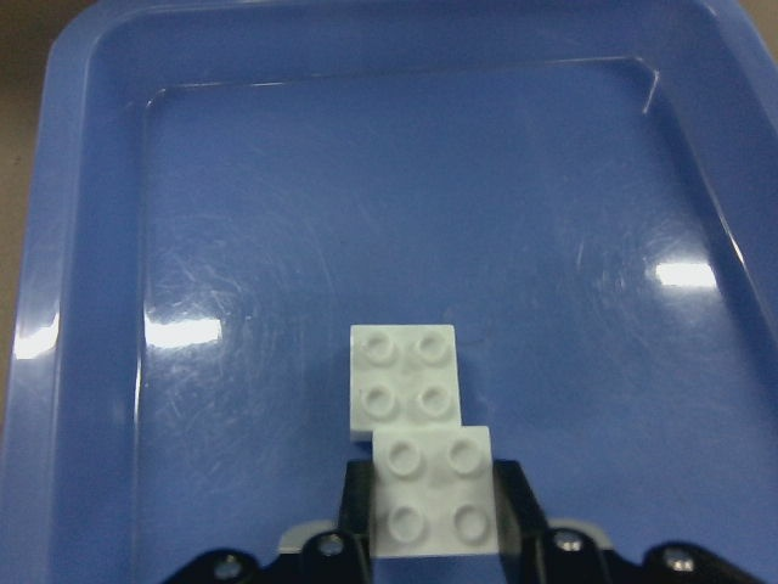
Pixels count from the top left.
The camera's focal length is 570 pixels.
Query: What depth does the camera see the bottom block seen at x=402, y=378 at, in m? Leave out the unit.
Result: 0.165
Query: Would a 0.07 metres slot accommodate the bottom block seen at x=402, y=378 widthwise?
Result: yes
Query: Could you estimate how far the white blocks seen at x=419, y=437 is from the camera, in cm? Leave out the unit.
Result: 15.2
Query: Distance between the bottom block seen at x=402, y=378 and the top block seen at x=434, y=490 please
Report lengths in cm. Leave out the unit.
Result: 3.3
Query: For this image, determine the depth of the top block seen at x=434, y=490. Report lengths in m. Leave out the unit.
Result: 0.147
